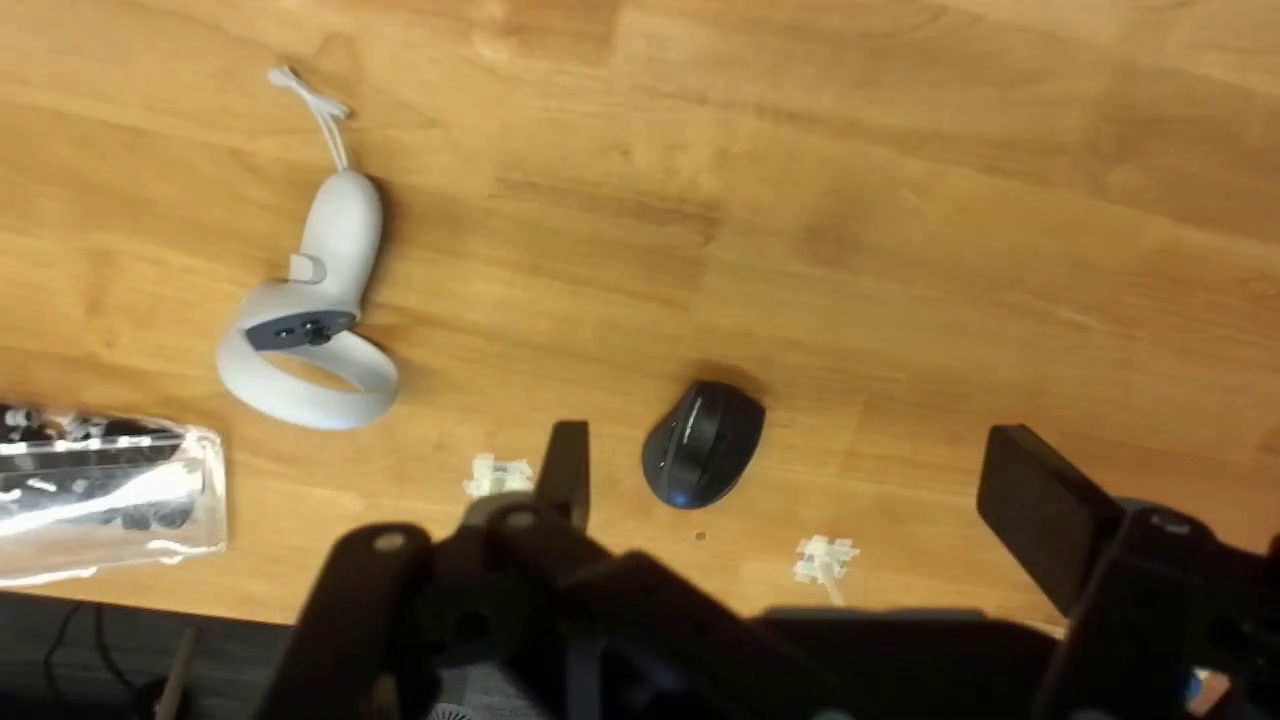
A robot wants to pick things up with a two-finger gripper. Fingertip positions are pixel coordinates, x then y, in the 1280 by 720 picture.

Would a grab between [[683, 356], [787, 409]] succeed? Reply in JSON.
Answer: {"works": false, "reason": "slips"}

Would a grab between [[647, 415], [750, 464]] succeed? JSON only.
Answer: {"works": true}

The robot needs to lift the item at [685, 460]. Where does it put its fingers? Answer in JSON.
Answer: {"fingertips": [[653, 405], [758, 454]]}

